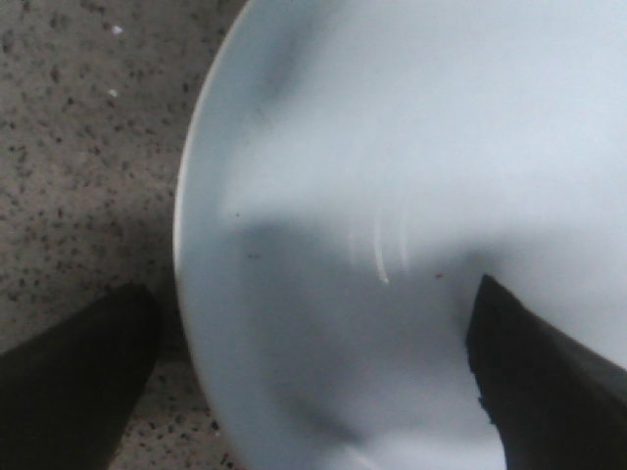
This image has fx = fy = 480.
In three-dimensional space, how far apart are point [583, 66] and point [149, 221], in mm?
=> Approx. 120 mm
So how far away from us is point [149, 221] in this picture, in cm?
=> Approx. 12.4 cm
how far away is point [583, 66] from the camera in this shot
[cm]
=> Approx. 12.6 cm
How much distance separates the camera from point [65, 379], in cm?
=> Approx. 7.5 cm
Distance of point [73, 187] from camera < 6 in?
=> Yes
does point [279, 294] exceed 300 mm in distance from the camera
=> No
